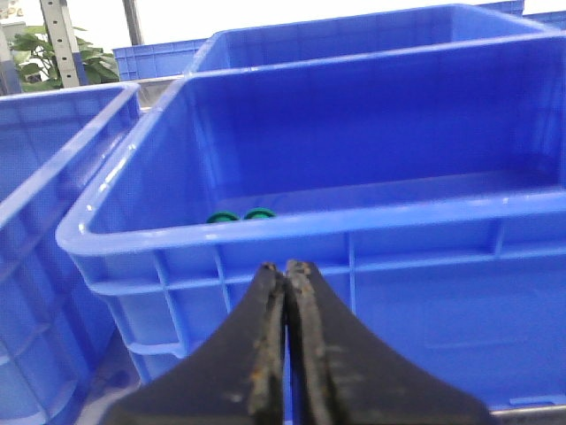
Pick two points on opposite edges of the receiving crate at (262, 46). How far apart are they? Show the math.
Real size ≈ 42.5 cm
Edges: (195, 55), (515, 17)
Size in the image = √((515 − 195)² + (55 − 17)²) = 322 px
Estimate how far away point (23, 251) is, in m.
0.256
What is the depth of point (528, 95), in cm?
48.4
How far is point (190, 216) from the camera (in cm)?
42.0
